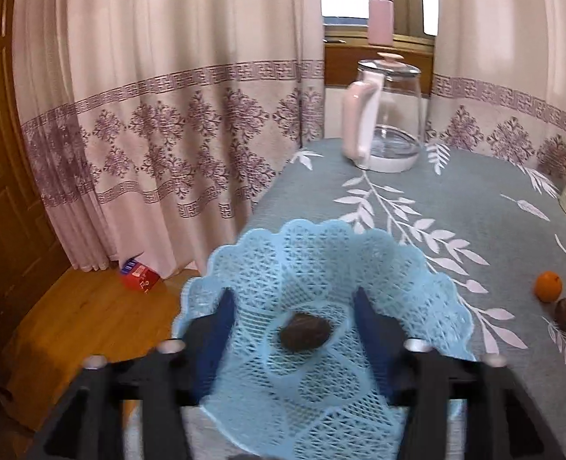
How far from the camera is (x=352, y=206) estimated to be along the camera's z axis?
36.4 centimetres

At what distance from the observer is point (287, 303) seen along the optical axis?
24.2 cm

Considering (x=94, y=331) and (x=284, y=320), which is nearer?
(x=284, y=320)

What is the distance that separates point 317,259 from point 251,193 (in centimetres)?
57.1

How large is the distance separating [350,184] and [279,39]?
395 mm

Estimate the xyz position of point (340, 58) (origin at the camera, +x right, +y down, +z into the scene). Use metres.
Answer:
(0.136, -0.417, 0.558)

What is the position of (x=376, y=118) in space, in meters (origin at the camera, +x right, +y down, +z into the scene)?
(0.152, -0.183, 0.401)

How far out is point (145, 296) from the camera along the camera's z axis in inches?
45.44

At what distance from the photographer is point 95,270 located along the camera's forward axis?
4.237 ft

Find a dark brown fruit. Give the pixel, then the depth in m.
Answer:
[304,332], 0.200 m

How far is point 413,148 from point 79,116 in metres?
1.110

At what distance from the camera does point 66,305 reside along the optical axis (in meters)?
1.096

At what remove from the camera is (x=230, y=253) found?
0.223 metres

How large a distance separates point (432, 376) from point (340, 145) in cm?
54.5

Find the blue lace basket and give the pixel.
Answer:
[383,272]

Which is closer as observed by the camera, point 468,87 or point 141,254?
point 468,87

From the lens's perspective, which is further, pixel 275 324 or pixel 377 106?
pixel 377 106

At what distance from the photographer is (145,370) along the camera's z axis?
0.065 meters

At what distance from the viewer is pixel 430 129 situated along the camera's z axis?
1.778 feet
